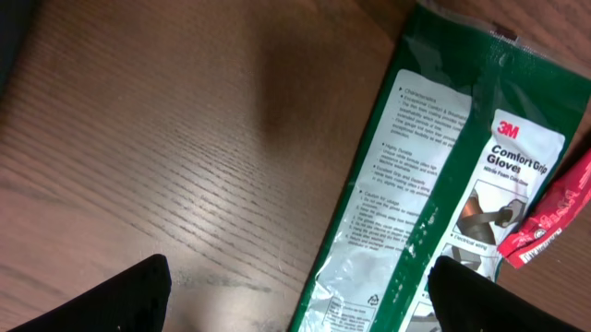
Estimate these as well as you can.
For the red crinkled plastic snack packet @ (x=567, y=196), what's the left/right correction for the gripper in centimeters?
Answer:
Right: 18.3 centimeters
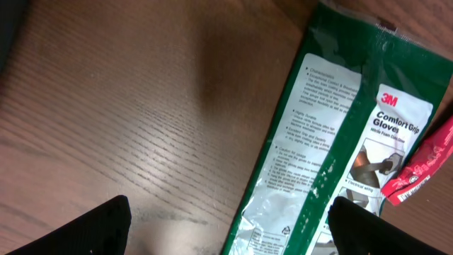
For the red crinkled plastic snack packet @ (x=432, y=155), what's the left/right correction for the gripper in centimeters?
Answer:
Right: 18.1 centimeters
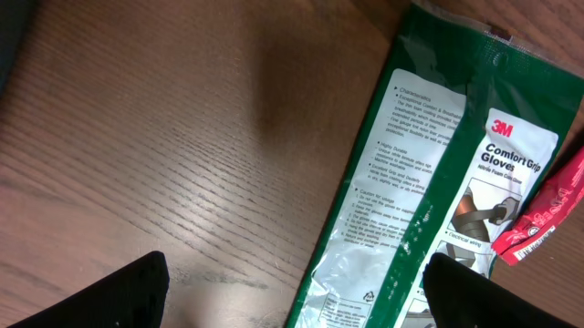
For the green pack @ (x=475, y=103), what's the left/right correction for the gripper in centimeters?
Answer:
Right: 11.7 centimeters
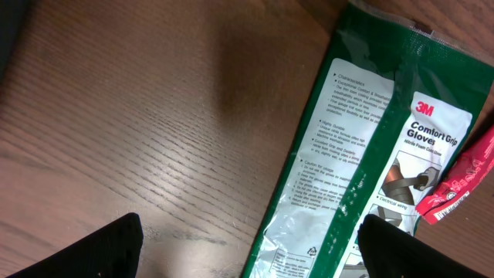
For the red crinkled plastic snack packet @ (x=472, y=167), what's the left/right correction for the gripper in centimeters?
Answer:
Right: 18.2 centimeters
